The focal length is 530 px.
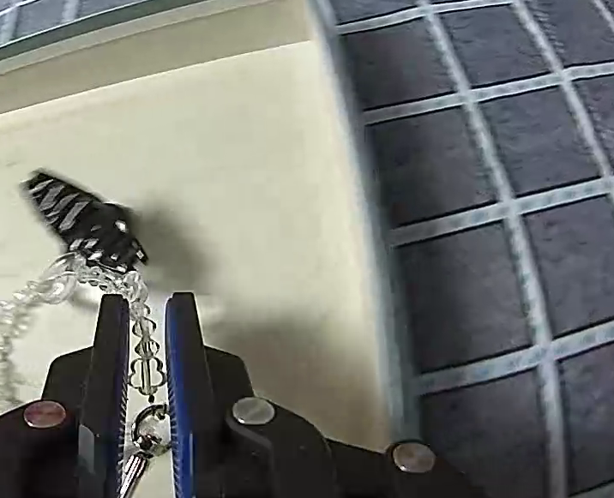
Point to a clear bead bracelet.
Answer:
(20, 320)

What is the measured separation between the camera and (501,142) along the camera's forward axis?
16.3 cm

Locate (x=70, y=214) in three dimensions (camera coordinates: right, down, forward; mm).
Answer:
(-70, -10, 146)

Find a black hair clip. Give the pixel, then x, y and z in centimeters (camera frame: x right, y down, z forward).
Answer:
(84, 220), at (-6.5, -0.8, 14.5)

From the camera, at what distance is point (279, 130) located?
0.175 metres

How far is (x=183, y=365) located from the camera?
9.4 cm

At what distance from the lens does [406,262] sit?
152 mm

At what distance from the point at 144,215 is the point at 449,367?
0.106m

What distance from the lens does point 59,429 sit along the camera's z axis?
0.235 ft

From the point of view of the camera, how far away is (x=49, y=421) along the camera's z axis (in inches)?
2.84

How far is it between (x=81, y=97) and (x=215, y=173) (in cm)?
7.3

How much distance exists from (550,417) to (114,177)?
6.30 inches

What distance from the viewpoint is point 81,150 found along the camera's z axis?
181 mm

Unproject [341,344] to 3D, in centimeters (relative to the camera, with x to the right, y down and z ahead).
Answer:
(1.0, 2.6, 14.4)

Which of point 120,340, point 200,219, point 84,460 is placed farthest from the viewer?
point 200,219

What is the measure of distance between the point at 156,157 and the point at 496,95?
122mm

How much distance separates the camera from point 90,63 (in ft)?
0.594

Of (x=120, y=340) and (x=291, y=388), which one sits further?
(x=291, y=388)

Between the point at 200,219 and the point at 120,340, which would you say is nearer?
the point at 120,340
